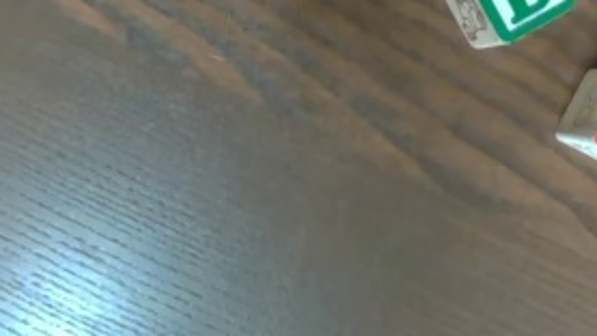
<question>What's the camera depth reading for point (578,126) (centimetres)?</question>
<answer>roughly 27.0cm</answer>
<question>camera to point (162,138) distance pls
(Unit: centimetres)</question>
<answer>roughly 26.9cm</answer>
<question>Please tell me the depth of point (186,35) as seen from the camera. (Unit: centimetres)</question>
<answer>roughly 26.6cm</answer>
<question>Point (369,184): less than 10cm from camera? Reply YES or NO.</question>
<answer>NO</answer>
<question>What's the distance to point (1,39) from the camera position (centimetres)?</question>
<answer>roughly 25.8cm</answer>
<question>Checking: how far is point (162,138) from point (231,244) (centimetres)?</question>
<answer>roughly 5.0cm</answer>
